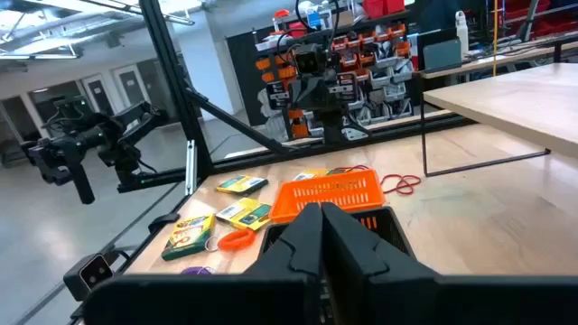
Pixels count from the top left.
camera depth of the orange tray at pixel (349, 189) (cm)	46.1
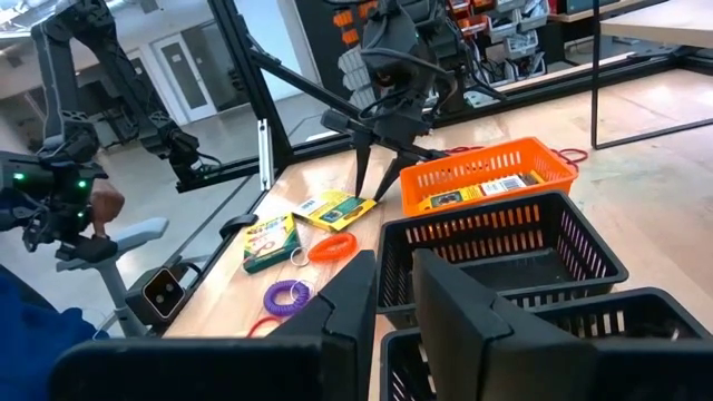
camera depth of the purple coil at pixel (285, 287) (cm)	38.3
